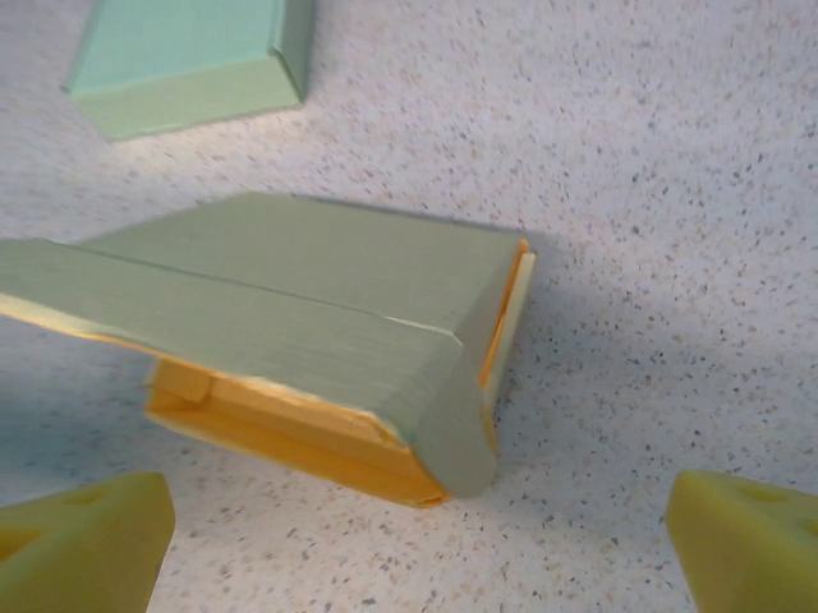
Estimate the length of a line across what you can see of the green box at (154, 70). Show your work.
Actual span ≈ 15.4 cm
Edges: (72, 70), (307, 70)
Span in pixels = 307 − 72 = 235 px
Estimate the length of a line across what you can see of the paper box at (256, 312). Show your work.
Actual span ≈ 11.8 cm
Edges: (233, 447), (277, 196)
Span in pixels = √((277 − 233)² + (447 − 196)²) = 255 px
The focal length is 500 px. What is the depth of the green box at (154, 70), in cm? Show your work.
Distance from the camera = focal length × actual span ÷ span in pixels = 500 × 15.4 ÷ 235 = 32.8 cm
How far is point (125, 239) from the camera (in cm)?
17.7
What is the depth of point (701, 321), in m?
0.23
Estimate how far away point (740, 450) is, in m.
0.20
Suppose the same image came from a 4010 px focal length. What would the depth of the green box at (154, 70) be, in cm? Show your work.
Distance from the camera = focal length × actual span ÷ span in pixels = 4010 × 15.4 ÷ 235 = 262.8 cm
